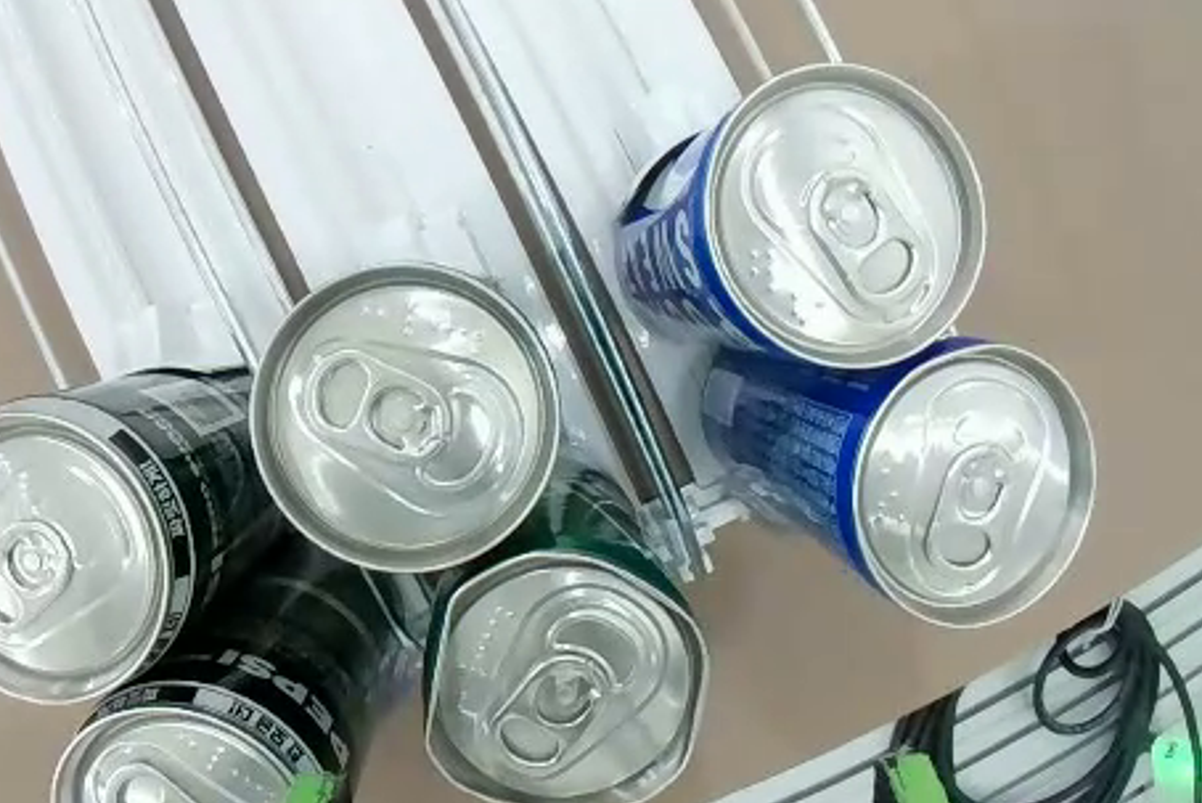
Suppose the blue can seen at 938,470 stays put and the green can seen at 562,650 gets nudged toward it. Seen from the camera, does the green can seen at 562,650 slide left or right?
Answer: right
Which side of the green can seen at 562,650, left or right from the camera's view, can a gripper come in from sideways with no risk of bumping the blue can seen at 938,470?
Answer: left
